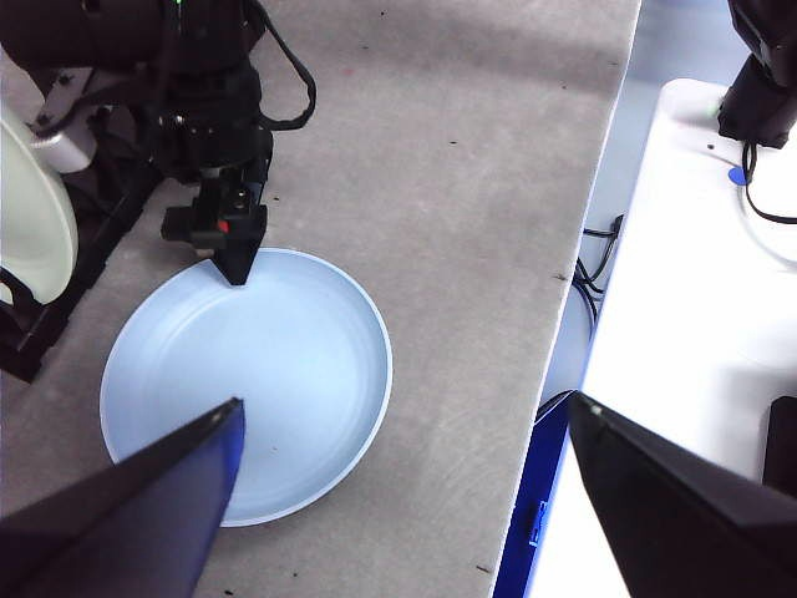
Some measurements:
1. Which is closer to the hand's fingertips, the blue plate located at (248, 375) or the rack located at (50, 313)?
the blue plate
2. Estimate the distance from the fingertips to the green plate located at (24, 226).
38.5 centimetres
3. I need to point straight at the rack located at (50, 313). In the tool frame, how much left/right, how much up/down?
26.7 centimetres left, 8.6 centimetres down
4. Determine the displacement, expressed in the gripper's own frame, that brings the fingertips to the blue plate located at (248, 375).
11.6 centimetres left, 12.4 centimetres down, 25.1 centimetres forward
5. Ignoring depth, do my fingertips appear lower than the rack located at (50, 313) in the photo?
yes
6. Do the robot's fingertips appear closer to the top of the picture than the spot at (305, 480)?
yes
